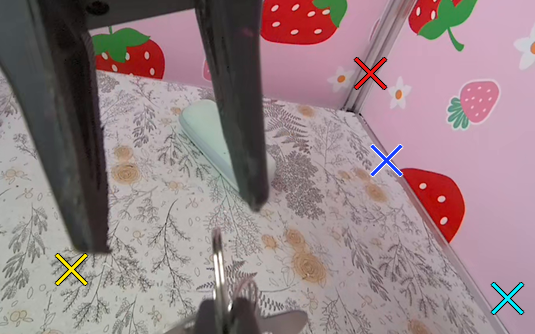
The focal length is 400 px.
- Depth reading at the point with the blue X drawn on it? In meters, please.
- About 0.780 m.
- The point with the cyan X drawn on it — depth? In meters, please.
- It's about 0.602 m away.
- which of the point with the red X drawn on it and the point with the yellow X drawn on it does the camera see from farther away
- It would be the point with the red X drawn on it.
